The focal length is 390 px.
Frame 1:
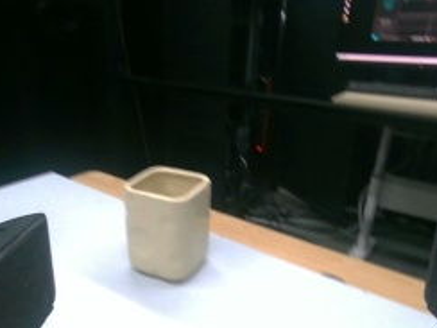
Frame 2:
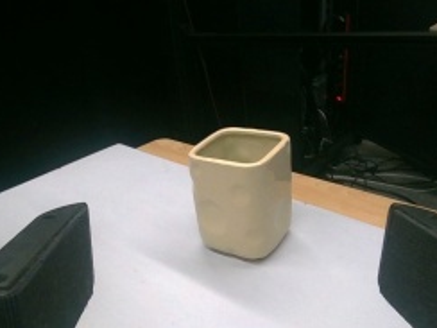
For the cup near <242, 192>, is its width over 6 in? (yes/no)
No
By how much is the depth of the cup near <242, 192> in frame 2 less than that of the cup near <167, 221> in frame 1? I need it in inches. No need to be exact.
3 in
